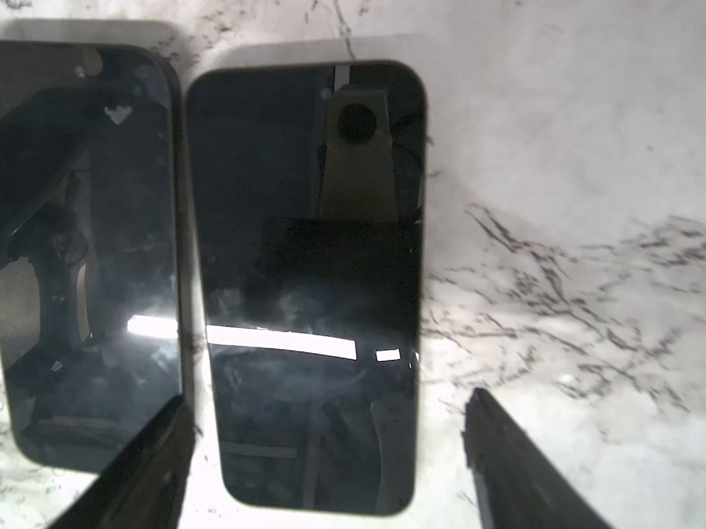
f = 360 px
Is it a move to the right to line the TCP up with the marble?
yep

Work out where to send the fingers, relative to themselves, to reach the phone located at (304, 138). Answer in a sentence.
Your fingertips get to the phone located at (304, 138) if you move the hand 0.2 centimetres to the left, 5.8 centimetres up and 4.2 centimetres forward.

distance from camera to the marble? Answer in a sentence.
The marble lies at roughly 10.1 centimetres from the camera.

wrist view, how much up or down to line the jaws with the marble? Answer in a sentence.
Seen from the wrist camera, the marble sits off the gripper axis vertically, at 8.1 centimetres up.

